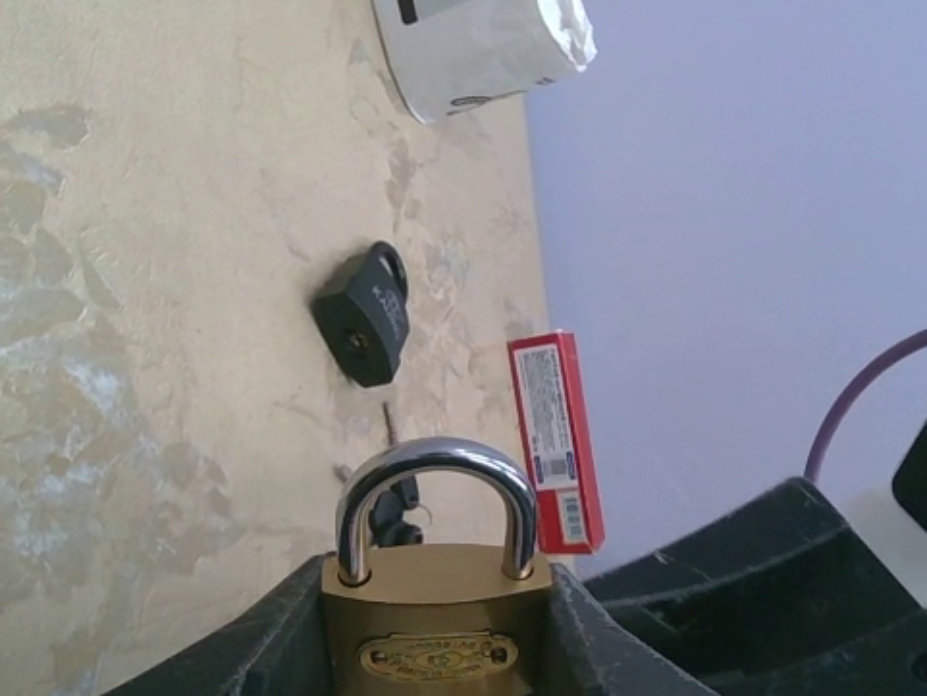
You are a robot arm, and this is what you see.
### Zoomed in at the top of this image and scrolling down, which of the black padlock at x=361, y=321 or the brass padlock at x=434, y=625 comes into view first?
the black padlock

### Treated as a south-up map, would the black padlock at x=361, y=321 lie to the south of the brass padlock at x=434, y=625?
yes

